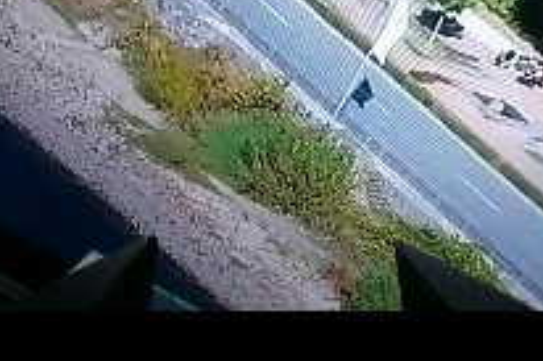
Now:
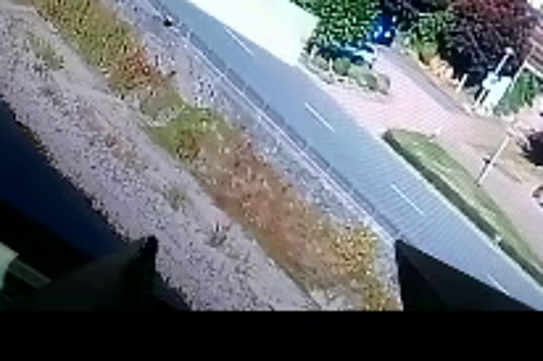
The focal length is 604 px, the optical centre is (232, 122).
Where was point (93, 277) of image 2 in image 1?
on the gripper
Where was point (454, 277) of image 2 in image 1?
on the gripper
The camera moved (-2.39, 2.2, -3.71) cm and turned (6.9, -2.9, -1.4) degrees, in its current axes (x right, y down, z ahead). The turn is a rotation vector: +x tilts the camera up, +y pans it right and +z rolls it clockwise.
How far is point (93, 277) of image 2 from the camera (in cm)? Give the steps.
Match in image 1: it moves with the camera, so can't triangulate
Depth: about 13.1 cm
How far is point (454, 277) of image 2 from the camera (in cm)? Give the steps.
Match in image 1: it moves with the camera, so can't triangulate
Depth: about 13.5 cm
